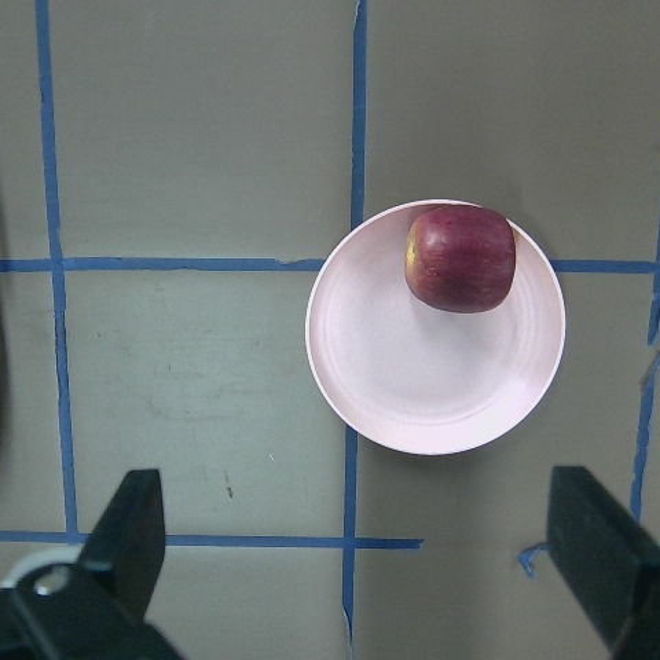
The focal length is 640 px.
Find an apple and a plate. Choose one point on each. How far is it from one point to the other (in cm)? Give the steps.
Apple: pixel (458, 257), depth ≈ 42.9 cm
Plate: pixel (435, 393), depth ≈ 52.3 cm
Difference in the image plane ≈ 10.0 cm
Depth difference = 52.3 - 42.9 = 9.4 cm
Total distance = √(difference in the image plane² + depth difference²) = √(10.0² + 9.4²) = 13.7 cm
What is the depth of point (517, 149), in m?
0.494
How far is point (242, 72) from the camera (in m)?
0.489
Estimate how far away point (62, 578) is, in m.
0.100
